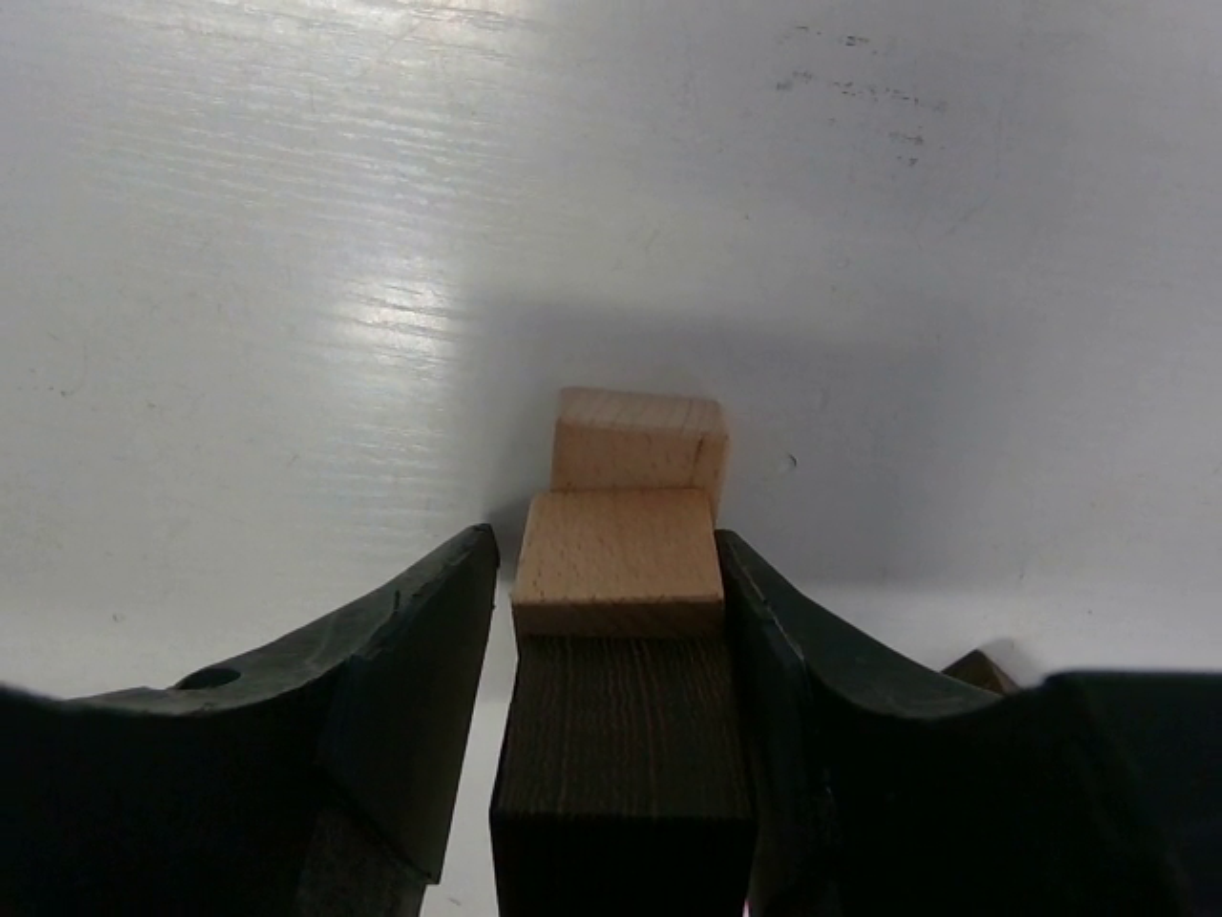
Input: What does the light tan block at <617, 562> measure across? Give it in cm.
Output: 3.0 cm
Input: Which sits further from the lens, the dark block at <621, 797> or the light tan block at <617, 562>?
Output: the light tan block
